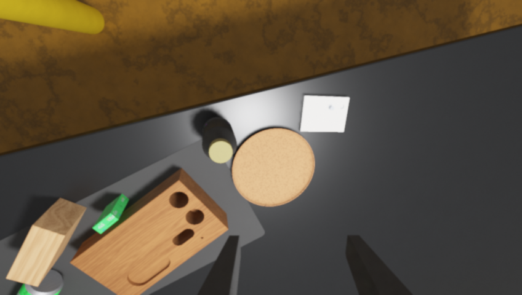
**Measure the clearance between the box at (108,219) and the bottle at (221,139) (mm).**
164

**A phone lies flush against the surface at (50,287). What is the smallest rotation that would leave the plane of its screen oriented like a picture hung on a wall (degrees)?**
0

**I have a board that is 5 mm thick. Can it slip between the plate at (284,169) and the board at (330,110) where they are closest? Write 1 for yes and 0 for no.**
1

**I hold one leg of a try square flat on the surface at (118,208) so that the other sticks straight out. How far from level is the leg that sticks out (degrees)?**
0

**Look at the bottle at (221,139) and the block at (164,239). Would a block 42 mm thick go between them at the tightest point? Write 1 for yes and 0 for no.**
1

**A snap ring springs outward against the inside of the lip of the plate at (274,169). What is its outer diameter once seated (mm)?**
147

